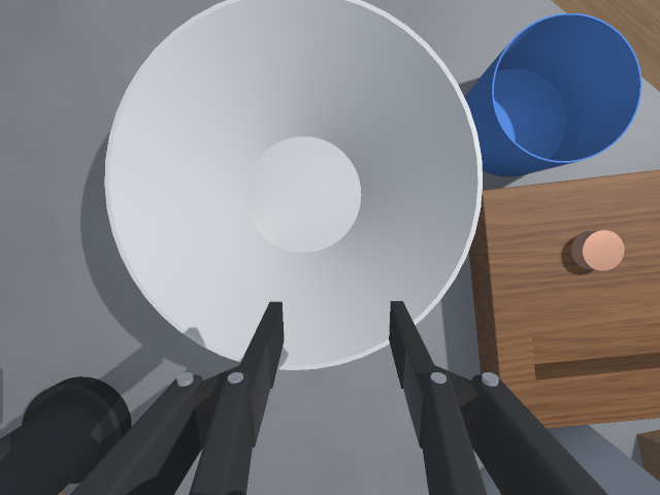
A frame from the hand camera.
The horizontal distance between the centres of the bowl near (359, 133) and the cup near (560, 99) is 0.186 m.
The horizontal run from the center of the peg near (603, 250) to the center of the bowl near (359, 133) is 0.224 m.
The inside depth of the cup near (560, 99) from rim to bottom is 0.075 m.
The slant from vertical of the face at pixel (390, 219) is 42 degrees.
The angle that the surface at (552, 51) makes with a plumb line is 1 degree.
